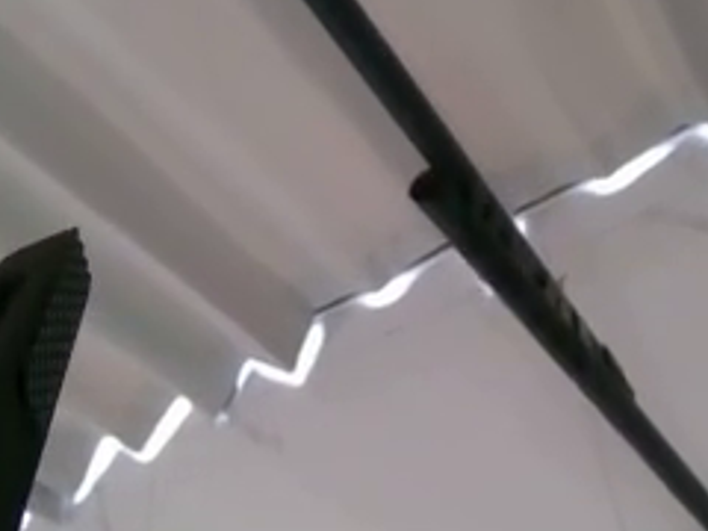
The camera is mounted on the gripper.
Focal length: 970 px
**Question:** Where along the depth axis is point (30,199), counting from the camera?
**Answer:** Around 129.4 cm.

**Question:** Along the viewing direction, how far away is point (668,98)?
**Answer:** Around 132.3 cm.

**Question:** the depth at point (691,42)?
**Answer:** Around 122.6 cm.

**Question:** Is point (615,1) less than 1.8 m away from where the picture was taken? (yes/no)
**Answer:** Yes.

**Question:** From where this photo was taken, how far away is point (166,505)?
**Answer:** Around 154.9 cm.

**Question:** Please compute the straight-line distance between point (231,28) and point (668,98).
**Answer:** Around 60.9 cm.

